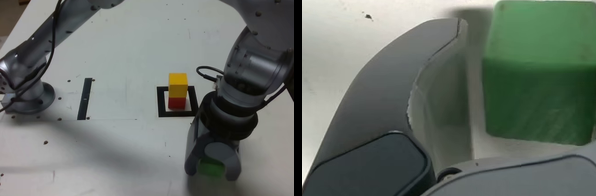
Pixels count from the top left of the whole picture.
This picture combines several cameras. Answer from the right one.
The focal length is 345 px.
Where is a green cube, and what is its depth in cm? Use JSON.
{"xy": [542, 69], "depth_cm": 10.7}
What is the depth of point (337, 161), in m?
0.070
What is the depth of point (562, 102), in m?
0.111
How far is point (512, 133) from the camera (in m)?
0.122
